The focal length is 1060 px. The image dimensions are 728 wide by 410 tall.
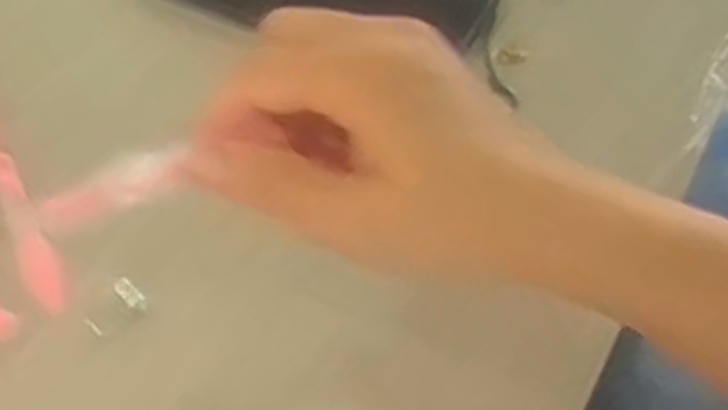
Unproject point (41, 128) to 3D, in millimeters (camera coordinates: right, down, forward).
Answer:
(-139, -33, 444)

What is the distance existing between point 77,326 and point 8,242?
48 millimetres

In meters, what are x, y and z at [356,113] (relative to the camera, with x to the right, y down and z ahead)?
(-0.003, -0.025, 0.287)

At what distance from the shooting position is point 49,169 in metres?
0.429

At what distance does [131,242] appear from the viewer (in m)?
0.402

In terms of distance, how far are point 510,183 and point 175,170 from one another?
0.096 meters

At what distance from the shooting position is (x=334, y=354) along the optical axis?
0.376 m

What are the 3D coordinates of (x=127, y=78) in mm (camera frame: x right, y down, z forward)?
(-106, -56, 462)

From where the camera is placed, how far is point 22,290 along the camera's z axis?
15.37 inches

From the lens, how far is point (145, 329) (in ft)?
1.261

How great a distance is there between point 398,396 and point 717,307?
0.115 m

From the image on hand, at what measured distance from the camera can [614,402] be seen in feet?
1.326

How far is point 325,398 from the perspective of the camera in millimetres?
370

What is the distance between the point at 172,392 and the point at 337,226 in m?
0.116

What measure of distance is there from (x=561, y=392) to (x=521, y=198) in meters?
0.106

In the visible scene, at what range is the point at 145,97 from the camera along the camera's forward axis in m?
0.453

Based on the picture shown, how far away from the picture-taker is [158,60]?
467 millimetres

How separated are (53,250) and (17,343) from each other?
0.042 m
